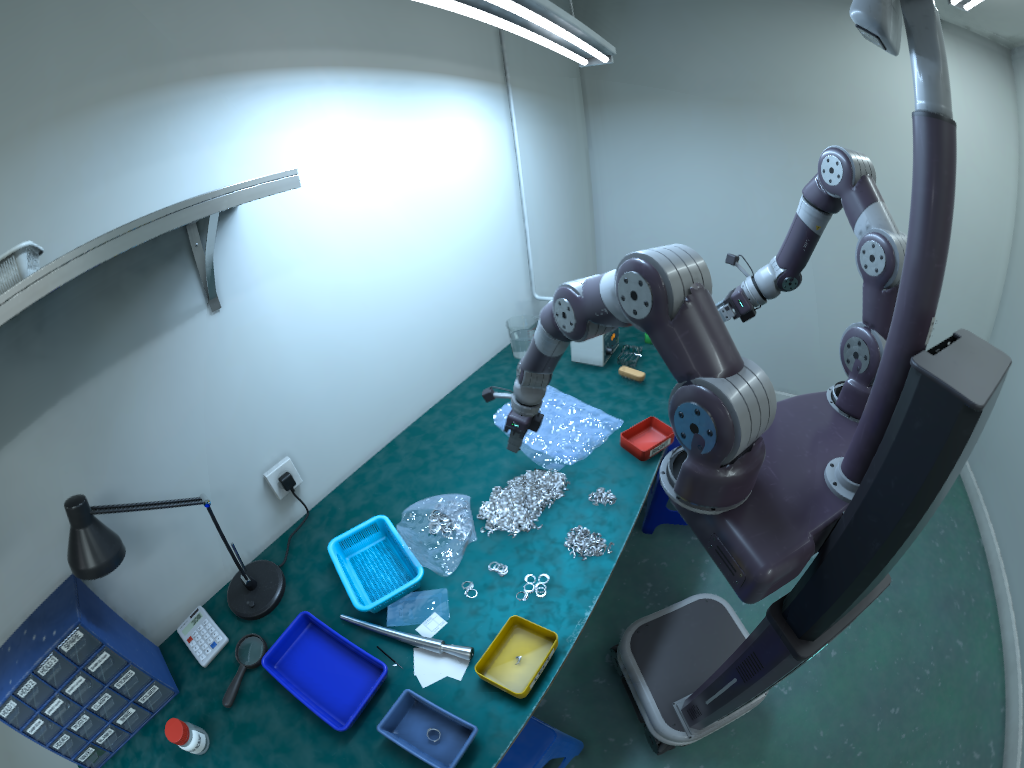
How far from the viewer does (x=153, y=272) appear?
51.9 centimetres

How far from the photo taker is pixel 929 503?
0.20m

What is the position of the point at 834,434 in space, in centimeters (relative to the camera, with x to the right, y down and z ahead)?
(50.6, 7.9, 46.7)

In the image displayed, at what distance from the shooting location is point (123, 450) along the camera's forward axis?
507mm

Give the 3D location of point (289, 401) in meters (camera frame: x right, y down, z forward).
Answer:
(-0.553, 0.044, 0.869)

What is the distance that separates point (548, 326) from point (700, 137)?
1.92 metres

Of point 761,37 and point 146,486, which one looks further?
point 761,37

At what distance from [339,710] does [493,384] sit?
1.10m

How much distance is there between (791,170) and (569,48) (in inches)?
55.73

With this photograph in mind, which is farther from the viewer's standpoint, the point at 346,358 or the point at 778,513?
the point at 346,358

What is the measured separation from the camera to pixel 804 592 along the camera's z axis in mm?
366

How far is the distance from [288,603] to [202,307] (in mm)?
665

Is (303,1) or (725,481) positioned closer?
(725,481)

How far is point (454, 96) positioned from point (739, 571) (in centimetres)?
148.4

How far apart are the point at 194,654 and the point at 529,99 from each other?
2250 millimetres

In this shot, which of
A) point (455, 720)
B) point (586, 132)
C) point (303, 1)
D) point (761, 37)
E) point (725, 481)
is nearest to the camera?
point (725, 481)

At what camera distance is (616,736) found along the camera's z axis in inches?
34.27

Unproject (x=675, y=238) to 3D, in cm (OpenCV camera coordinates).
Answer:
(97.0, -86.4, 208.4)

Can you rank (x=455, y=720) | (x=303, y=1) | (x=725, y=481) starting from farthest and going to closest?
(x=303, y=1) > (x=455, y=720) > (x=725, y=481)

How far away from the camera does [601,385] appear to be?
1.29 metres

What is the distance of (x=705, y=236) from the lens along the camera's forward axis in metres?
1.98

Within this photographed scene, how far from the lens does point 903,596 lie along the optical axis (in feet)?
2.96

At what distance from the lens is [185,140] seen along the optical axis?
48.8 cm
